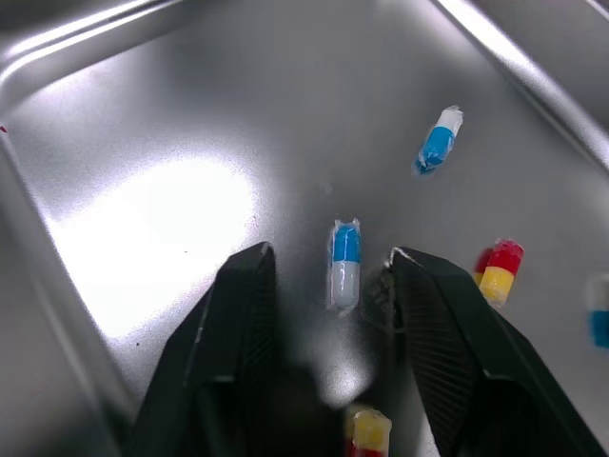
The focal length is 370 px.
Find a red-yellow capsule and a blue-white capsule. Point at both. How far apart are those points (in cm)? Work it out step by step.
Red-yellow capsule: at (497, 268), depth ≈ 11.2 cm
Blue-white capsule: at (344, 266), depth ≈ 10.6 cm
Gap across the image ≈ 4.8 cm
Depth gap = 11.2 − 10.6 = 0.6 cm
Straight-line distance = √(gap across the image² + depth gap²) = √(4.8² + 0.6²) = 4.8 cm
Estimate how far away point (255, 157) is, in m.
0.119
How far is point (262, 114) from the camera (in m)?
0.124
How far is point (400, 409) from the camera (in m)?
0.099
